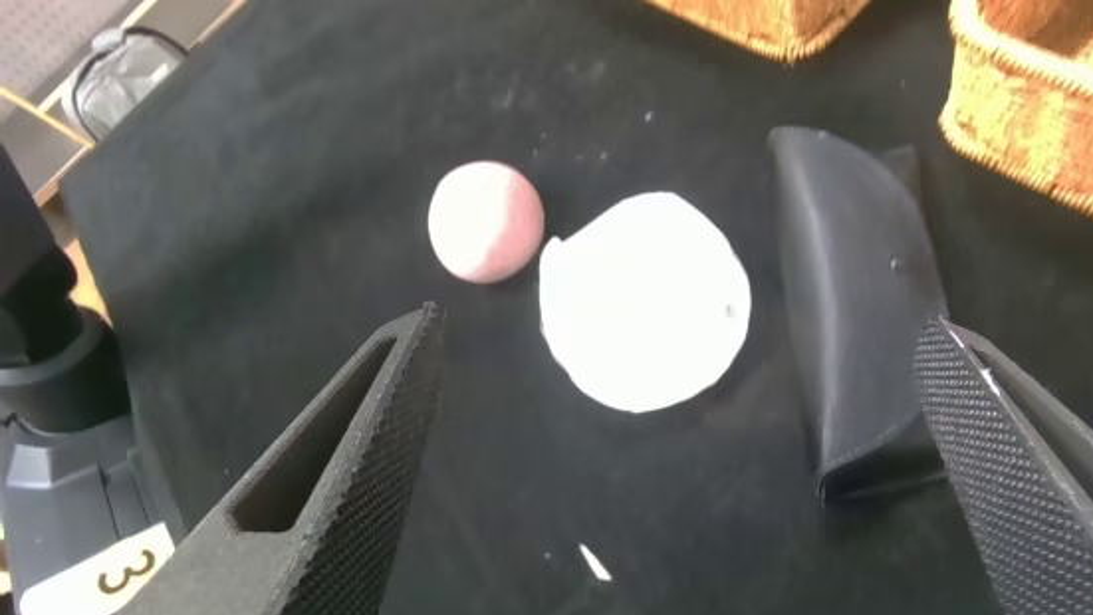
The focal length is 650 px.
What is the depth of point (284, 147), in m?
0.527
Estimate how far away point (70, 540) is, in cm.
45.2
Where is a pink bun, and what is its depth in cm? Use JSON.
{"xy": [486, 205], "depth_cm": 35.7}
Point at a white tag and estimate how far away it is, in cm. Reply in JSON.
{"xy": [82, 596], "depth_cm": 42.4}
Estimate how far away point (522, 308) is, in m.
0.373
